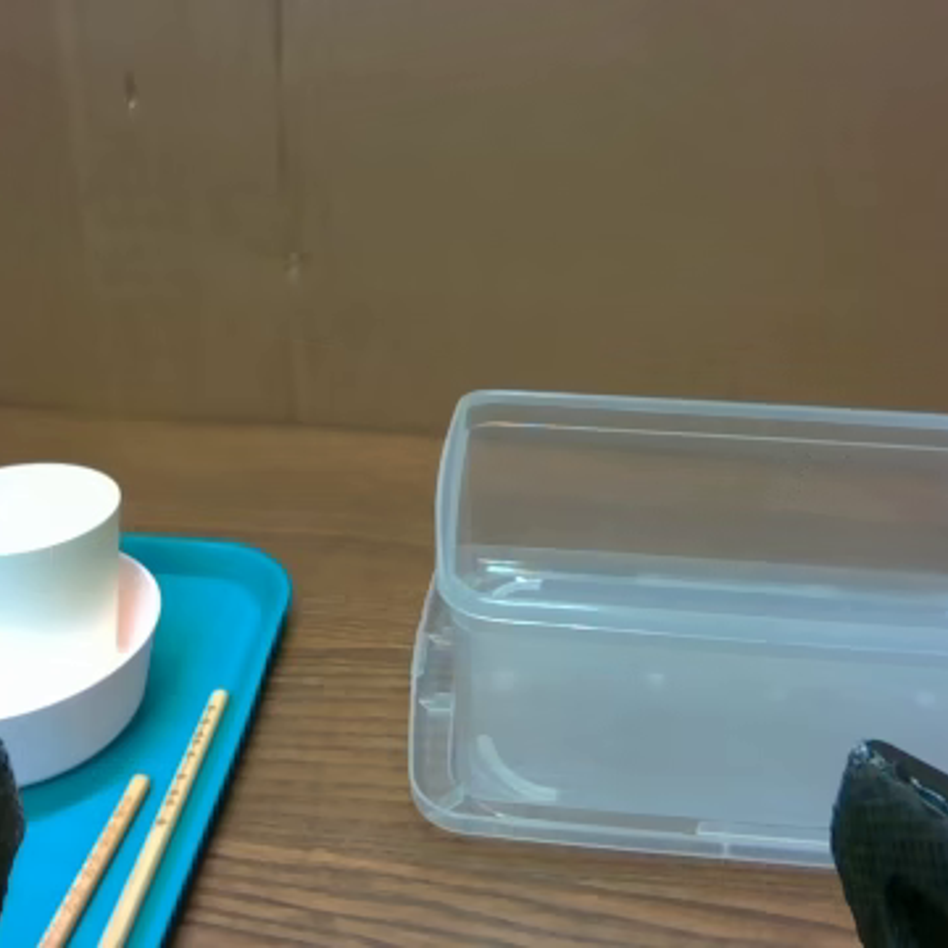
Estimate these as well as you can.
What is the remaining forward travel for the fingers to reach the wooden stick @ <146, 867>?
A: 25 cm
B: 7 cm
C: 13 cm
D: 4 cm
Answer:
C
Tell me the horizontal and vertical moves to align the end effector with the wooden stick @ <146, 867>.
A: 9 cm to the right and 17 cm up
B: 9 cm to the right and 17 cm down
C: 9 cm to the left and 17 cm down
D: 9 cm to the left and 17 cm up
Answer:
C
